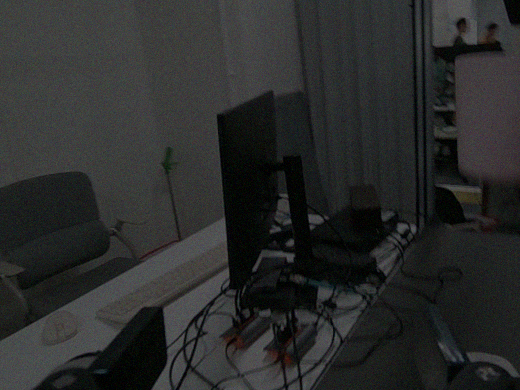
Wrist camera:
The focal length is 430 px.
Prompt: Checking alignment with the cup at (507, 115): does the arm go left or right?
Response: right

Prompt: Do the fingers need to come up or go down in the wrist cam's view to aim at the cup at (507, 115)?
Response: up

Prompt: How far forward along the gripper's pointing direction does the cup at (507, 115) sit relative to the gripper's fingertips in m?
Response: 0.161 meters

